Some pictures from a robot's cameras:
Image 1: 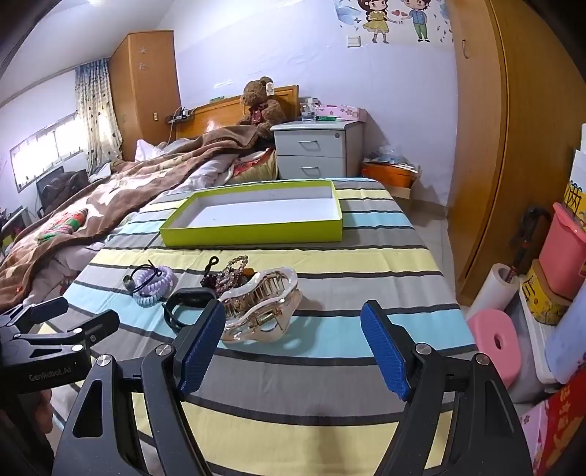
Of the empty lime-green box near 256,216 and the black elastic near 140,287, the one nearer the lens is the black elastic.
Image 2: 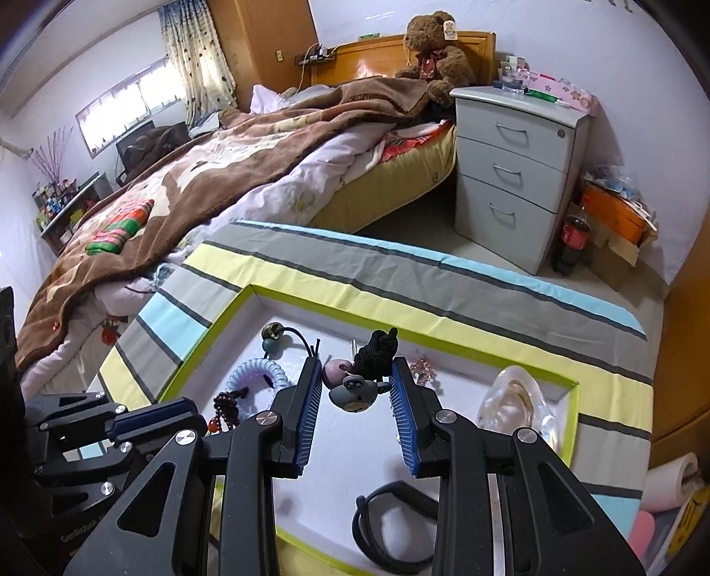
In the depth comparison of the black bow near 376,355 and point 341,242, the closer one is the black bow near 376,355.
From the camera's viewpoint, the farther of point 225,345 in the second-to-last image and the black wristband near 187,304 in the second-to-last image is the black wristband near 187,304 in the second-to-last image.
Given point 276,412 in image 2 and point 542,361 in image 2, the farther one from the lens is point 542,361 in image 2.
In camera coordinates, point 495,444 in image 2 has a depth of 0.065 meters.
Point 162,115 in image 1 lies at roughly 1.765 meters from the camera.
